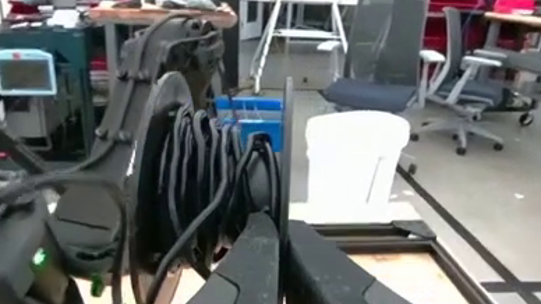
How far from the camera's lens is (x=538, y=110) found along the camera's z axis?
454.7cm

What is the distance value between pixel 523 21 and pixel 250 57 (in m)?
2.592

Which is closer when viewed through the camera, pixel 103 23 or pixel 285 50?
pixel 103 23

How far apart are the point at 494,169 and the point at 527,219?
0.693 m

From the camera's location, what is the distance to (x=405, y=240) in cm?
79.2

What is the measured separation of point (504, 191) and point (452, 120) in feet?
3.518

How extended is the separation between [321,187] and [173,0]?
1306 mm

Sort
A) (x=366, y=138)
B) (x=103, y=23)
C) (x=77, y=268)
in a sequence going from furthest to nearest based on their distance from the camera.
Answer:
1. (x=103, y=23)
2. (x=366, y=138)
3. (x=77, y=268)

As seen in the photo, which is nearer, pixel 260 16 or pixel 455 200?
pixel 455 200

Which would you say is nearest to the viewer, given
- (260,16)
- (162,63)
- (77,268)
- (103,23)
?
(77,268)

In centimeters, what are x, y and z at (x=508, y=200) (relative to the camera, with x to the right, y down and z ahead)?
(139.8, 28.7, 275.6)

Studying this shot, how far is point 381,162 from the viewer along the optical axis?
190.3 centimetres

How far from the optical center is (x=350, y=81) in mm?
2988

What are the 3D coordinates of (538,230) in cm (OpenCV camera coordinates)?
(139.8, 41.4, 244.4)

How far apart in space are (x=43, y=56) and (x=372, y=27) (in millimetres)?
2061

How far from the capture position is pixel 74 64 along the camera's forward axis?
2268 millimetres

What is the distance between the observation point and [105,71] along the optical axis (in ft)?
8.654

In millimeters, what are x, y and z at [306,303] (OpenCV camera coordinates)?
(6, 27, 79)

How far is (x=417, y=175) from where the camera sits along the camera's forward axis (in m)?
3.026

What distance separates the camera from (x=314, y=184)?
1967 mm

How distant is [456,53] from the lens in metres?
3.523

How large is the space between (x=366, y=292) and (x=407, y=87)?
3008mm

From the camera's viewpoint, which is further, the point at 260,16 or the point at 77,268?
the point at 260,16
